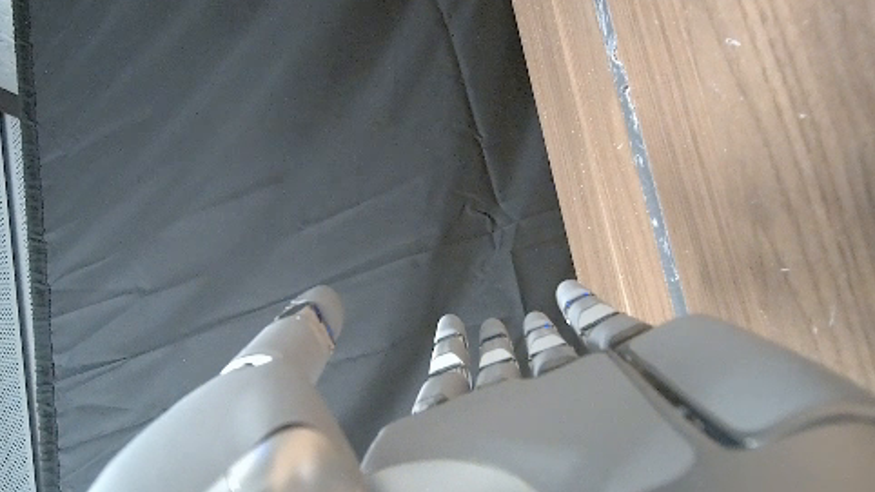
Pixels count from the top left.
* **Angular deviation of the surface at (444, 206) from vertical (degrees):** 2°
